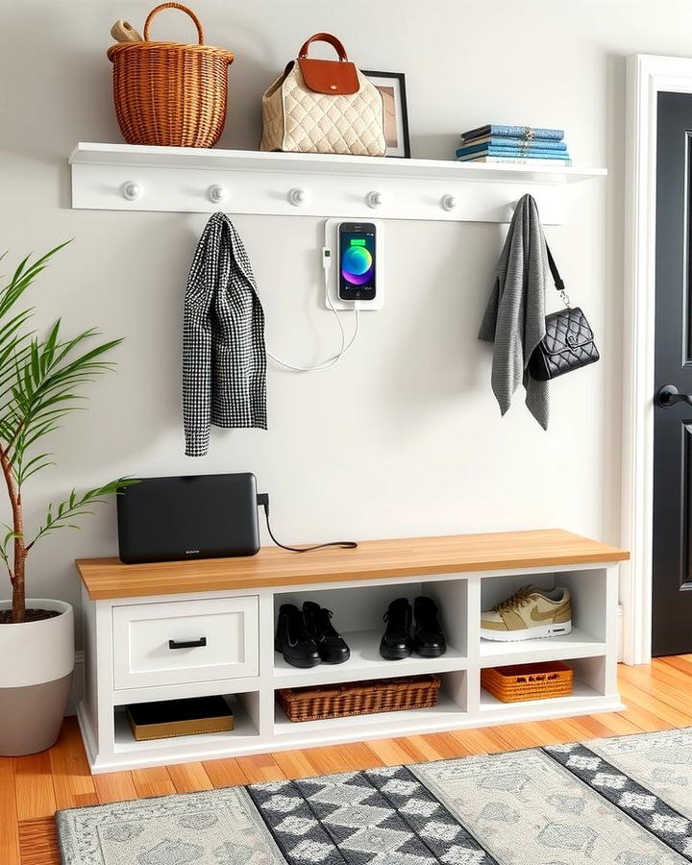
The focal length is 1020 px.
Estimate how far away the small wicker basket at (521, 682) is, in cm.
301.6
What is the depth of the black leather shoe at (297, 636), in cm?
286.1
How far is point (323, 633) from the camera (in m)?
2.934
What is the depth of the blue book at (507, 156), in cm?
309.9
